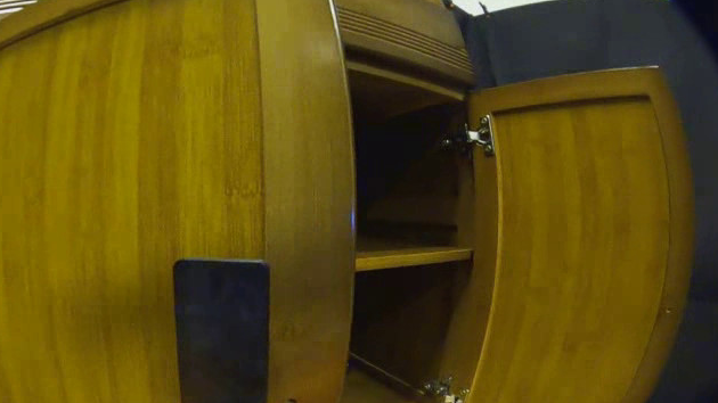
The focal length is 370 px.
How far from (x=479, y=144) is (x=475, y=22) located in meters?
1.050

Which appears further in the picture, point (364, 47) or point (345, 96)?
point (364, 47)

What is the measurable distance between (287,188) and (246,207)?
0.019m

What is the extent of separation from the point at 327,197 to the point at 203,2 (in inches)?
4.75

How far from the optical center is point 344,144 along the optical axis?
14.0cm

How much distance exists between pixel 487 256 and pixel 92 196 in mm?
414

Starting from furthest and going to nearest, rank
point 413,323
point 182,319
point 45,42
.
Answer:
point 413,323 > point 45,42 > point 182,319

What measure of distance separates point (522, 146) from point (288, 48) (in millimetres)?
340

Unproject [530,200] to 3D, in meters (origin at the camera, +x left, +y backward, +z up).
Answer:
(-0.203, -0.391, 0.008)

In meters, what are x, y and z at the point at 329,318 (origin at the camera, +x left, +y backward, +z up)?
(0.009, -0.133, -0.050)

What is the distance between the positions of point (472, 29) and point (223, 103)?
4.310 ft

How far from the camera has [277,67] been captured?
139 mm

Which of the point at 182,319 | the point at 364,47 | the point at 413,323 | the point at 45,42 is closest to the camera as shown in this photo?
the point at 182,319

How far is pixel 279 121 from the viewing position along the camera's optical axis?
0.451 ft

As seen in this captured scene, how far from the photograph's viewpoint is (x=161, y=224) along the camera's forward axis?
5.19 inches

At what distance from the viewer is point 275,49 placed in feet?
0.457

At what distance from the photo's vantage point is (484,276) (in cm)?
42.9

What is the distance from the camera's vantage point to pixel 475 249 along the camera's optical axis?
0.442 metres

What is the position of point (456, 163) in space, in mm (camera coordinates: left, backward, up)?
(-130, -466, 57)

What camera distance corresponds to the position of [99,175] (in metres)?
0.129

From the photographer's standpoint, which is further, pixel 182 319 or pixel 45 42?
pixel 45 42

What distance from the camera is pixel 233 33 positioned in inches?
5.55

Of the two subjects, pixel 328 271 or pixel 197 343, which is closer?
pixel 197 343
